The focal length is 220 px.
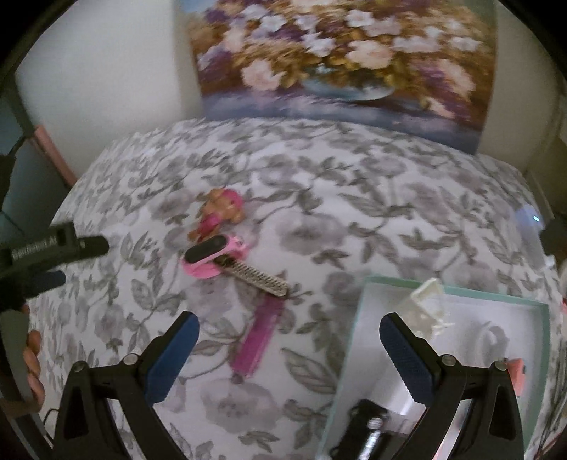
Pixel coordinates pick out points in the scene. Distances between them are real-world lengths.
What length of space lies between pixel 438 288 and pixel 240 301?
0.610 feet

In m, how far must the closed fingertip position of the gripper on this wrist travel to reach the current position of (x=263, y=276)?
0.079

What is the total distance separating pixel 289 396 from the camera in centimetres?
16.5

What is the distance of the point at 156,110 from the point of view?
47.5 centimetres

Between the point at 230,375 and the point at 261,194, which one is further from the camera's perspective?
the point at 261,194

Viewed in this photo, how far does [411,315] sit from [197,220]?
274 mm

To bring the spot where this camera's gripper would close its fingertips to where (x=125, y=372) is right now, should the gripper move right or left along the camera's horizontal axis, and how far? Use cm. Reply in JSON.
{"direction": "left", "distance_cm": 5.9}

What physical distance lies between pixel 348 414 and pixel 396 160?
13.54 inches

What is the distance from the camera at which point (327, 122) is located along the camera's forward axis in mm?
361

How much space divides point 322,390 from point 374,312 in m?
0.089

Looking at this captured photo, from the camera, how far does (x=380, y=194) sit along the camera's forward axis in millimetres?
261

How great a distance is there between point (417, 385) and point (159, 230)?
33.0cm

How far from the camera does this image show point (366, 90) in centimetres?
29.5

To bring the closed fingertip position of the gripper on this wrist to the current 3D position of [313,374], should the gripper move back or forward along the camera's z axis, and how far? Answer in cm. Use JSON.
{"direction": "forward", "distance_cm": 4.4}

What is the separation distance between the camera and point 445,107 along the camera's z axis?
9.96 inches

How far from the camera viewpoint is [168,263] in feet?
0.815

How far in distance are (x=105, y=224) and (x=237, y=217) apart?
0.291 metres

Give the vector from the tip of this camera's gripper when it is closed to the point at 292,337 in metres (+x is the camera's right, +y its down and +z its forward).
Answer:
(0.004, 0.046, 0.064)

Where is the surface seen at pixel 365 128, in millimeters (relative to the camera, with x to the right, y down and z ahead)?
(146, -226, 343)

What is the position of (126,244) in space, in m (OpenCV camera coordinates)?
(-0.251, -0.008, 0.274)

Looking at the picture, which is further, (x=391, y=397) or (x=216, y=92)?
(x=216, y=92)

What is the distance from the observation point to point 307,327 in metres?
0.196

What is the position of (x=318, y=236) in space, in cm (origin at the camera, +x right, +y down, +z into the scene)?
(3.4, -1.4, 24.1)

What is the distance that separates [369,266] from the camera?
21.7 centimetres

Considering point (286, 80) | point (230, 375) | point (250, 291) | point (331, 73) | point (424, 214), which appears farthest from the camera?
point (286, 80)

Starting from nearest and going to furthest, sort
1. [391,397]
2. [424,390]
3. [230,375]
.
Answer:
[424,390], [391,397], [230,375]

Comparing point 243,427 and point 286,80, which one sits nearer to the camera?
point 243,427
